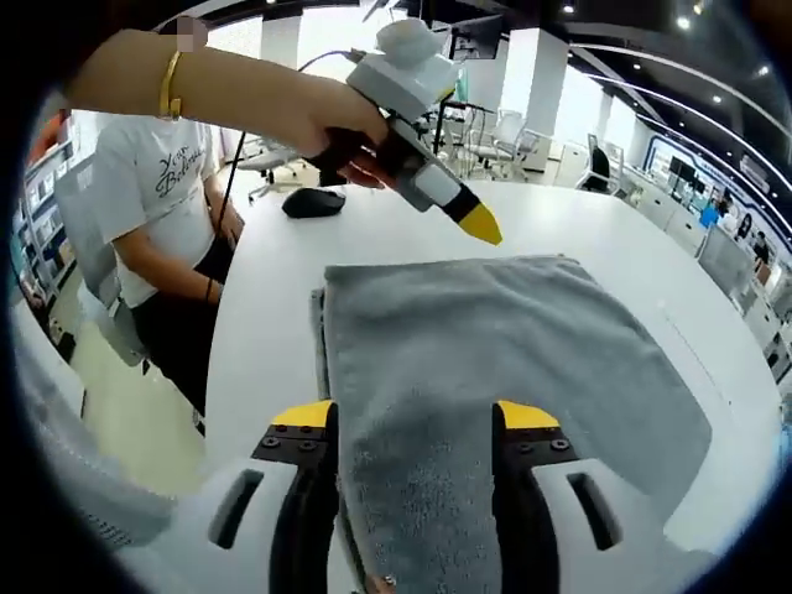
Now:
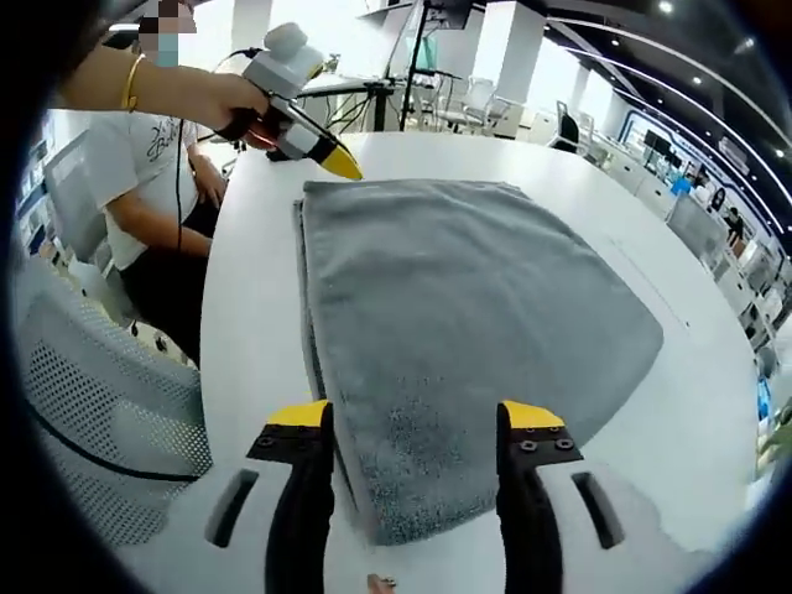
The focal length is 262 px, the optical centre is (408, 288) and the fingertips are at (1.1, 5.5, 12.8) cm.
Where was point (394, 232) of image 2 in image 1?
[433, 343]
